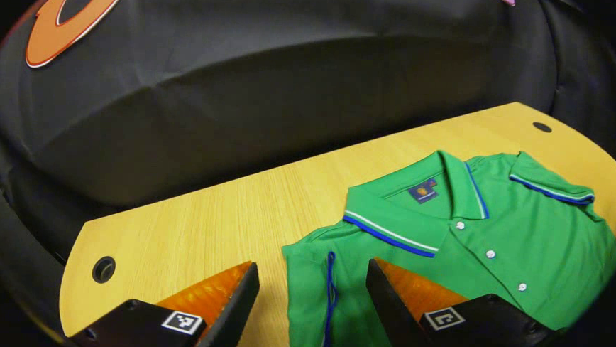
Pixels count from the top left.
the spot at pixel (183, 48) depth (centimeters): 19.6
direct distance the spot at pixel (183, 48)–the spot at pixel (220, 181) (centimeters): 21.6
viewer distance to the spot at pixel (153, 166) (centimeters): 27.0
the spot at pixel (220, 181) camera range (centimeters): 31.9
less depth (the spot at pixel (250, 267) vs the spot at pixel (162, 259)): spot at pixel (250, 267)
Euclidean distance the spot at pixel (153, 166) to the spot at pixel (250, 267) (centimeters): 24.0
